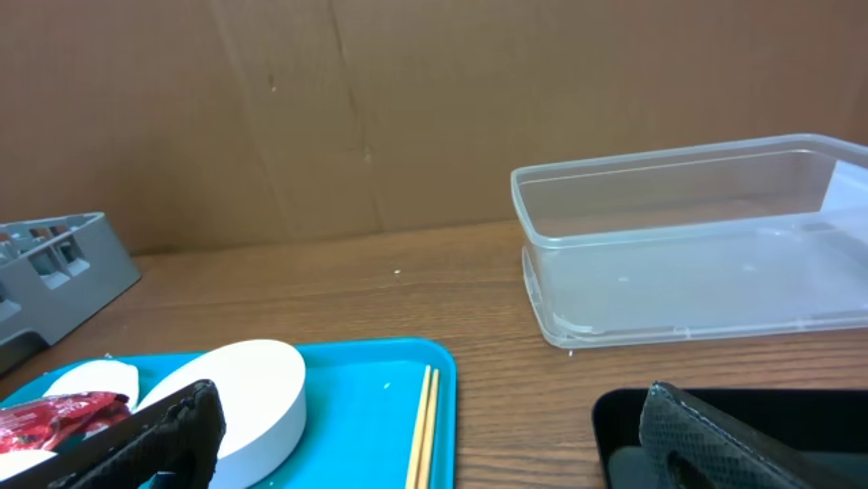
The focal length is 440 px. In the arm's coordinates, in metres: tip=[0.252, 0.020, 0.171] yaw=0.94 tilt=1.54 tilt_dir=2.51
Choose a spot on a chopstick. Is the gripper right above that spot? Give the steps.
Chopstick: pixel (426, 413)
Where the gripper would land: below the image
Offset right in the image ≈ -0.030 m
Offset up in the image ≈ 0.164 m
Image right, in the arm's axes = (cos(yaw), sin(yaw)) = (cos(0.94), sin(0.94)) = (0.590, 0.808)
Image up, in the arm's axes = (-sin(yaw), cos(yaw)) = (-0.808, 0.590)
Move = offset right × image right + offset up × image up = -0.030 × (0.590, 0.808) + 0.164 × (-0.808, 0.590) = (-0.150, 0.073) m
Target = tip + move = (0.252, 0.020) + (-0.150, 0.073) = (0.102, 0.093) m
Distance to move = √((-0.150)² + 0.073²) = 0.167 m
Lined up (within 0.02 m)? 0.167 ≥ 0.02, so no
